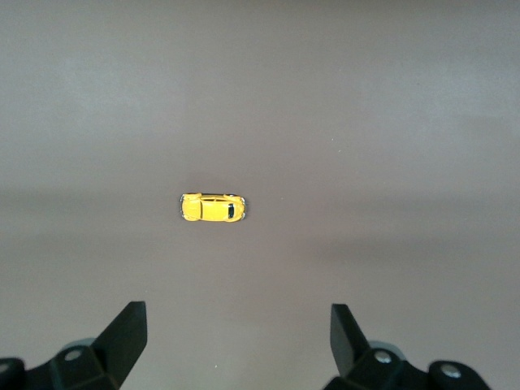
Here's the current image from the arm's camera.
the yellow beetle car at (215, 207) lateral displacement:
left: 6 centimeters
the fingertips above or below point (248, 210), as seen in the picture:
below
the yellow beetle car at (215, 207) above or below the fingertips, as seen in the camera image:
above
